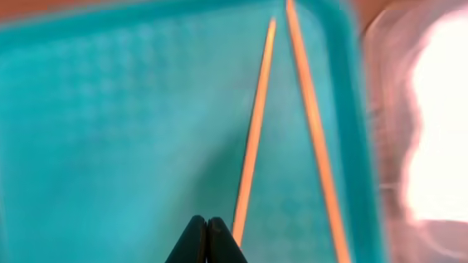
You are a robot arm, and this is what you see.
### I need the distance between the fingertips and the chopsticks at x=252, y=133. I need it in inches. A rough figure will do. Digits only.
4

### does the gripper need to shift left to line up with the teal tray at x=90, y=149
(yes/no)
yes

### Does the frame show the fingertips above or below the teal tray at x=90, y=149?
below

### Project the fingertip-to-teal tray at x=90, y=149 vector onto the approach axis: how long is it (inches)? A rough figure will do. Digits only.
4

